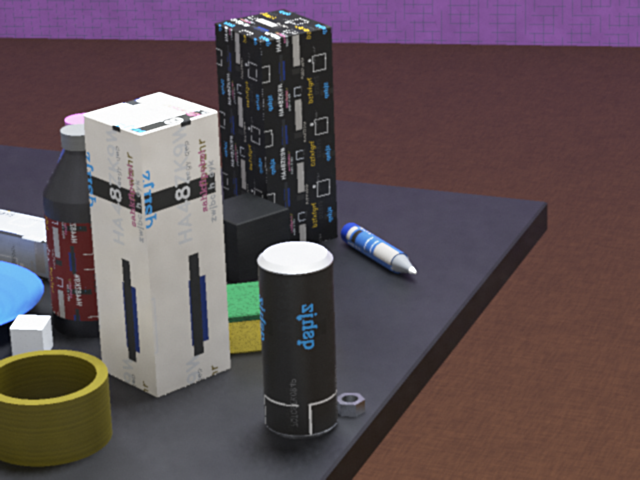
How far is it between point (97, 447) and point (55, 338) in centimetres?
20.6

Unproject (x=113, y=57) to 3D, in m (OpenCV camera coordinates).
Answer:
(-0.492, -0.435, 4.881)

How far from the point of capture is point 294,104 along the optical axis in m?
1.759

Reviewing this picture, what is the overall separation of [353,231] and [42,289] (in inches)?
11.22

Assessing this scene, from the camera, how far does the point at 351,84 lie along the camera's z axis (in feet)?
15.158

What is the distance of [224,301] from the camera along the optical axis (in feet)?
5.106

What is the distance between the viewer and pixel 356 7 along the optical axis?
16.087ft

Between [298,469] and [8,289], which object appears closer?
[298,469]

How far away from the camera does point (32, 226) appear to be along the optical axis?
69.94 inches

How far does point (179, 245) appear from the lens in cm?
151.1

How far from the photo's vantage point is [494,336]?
331.6 cm

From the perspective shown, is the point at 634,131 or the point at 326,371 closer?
the point at 326,371

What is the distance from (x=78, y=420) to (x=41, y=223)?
1.252 ft

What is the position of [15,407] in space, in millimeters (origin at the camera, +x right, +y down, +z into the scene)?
(-212, 116, 1424)

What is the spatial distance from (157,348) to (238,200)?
0.274 metres

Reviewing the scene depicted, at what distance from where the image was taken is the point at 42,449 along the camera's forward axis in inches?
56.43

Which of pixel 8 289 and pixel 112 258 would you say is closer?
pixel 112 258

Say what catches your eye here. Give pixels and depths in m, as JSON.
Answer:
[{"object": "can", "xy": [298, 339], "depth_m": 1.432}, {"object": "block", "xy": [31, 334], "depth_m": 1.599}]
